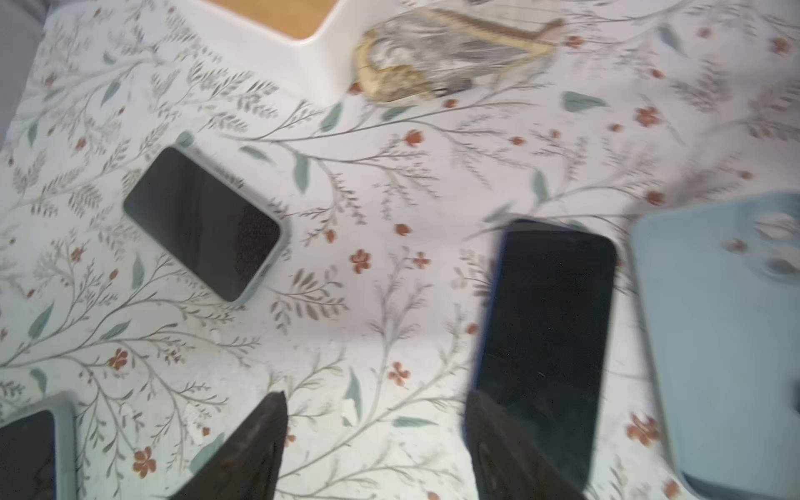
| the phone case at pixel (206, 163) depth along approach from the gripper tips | 198 mm |
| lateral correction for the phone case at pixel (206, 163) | Left |
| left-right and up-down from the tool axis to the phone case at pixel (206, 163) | Left 158 mm / up 36 mm |
